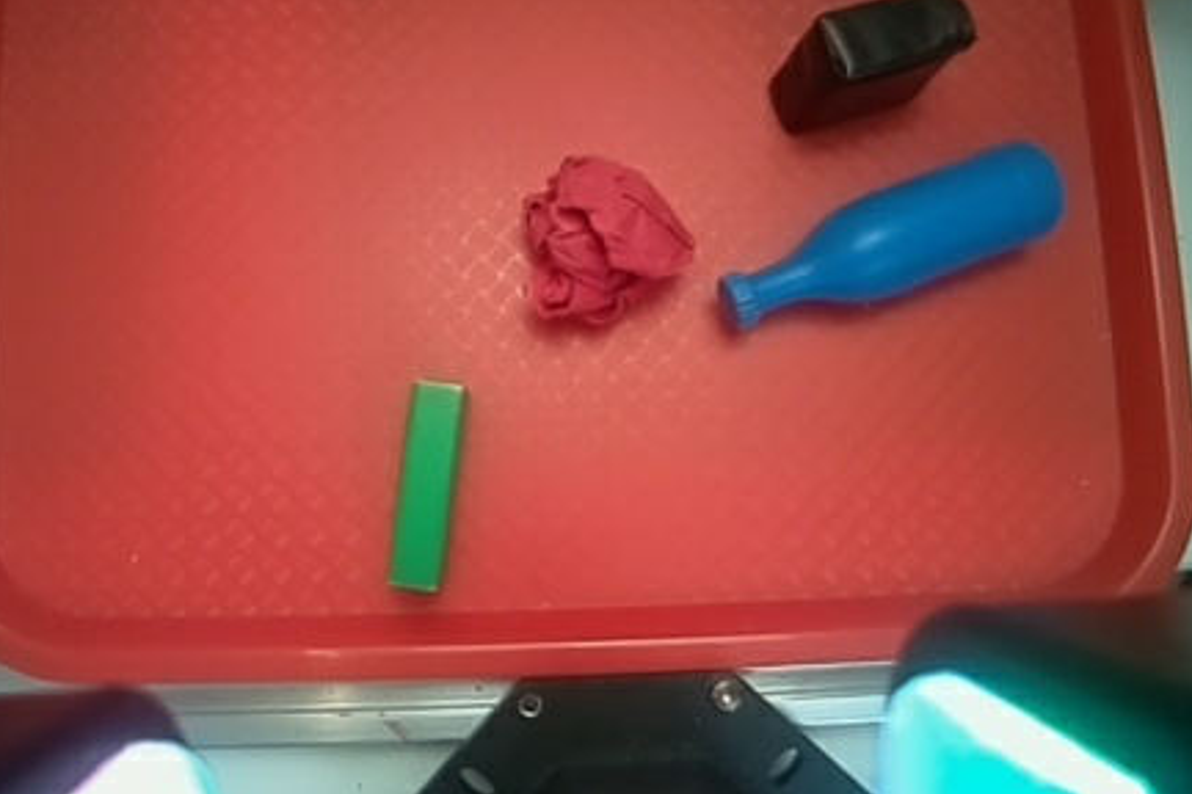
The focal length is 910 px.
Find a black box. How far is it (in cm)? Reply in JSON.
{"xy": [876, 56], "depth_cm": 26.4}
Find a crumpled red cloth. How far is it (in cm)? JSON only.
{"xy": [605, 238], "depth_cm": 25.4}
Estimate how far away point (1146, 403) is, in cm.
29.1
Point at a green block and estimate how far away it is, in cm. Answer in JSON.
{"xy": [426, 481], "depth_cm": 26.7}
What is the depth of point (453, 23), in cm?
30.4
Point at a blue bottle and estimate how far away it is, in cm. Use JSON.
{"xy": [906, 232], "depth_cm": 27.3}
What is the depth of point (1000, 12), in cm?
31.2
